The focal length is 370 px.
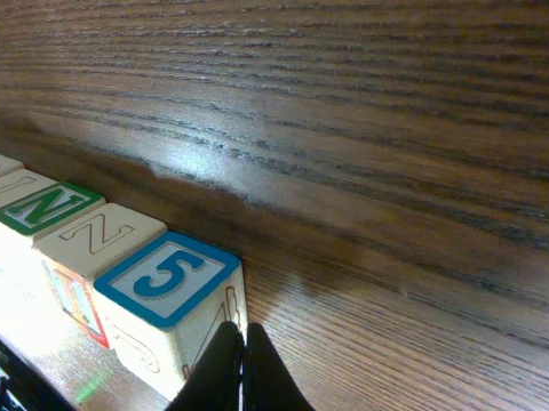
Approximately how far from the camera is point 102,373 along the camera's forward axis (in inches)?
9.42

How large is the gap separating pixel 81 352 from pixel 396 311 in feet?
0.795

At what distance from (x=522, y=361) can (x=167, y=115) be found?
0.301 ft

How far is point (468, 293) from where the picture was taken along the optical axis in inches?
2.84

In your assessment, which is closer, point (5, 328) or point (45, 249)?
point (45, 249)

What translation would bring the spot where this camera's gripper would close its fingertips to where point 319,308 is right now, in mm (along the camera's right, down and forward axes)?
(20, -9, 1)

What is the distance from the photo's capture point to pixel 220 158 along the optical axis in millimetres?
90

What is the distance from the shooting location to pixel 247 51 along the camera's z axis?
0.073 meters

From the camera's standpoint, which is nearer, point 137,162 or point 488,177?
point 488,177

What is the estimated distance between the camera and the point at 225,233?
101 mm

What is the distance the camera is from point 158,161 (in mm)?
103

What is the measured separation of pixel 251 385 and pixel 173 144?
6.2 centimetres

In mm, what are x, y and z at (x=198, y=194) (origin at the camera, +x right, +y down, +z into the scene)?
(-21, -3, 100)

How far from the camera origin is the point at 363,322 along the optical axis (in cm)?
8.9

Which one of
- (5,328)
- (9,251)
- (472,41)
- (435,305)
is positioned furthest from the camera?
(5,328)

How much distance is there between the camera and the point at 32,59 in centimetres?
11.5

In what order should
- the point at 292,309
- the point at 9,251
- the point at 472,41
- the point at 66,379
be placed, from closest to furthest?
1. the point at 472,41
2. the point at 292,309
3. the point at 9,251
4. the point at 66,379

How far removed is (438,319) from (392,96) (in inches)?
1.79

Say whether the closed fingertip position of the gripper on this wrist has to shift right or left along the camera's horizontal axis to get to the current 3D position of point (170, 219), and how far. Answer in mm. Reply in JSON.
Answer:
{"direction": "left", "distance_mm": 23}

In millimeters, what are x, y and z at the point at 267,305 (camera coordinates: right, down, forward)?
(-2, 29, 107)

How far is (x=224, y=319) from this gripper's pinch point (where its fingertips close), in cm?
0.9

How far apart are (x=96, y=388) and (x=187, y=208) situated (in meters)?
0.242

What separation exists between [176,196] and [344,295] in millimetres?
53

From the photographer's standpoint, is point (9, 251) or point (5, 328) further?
point (5, 328)

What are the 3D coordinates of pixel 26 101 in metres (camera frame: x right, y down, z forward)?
(-0.093, -0.039, 0.130)

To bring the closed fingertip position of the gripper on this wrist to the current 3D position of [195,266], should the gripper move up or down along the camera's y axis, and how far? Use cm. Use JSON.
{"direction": "up", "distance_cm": 1.8}

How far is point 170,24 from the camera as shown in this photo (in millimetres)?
79
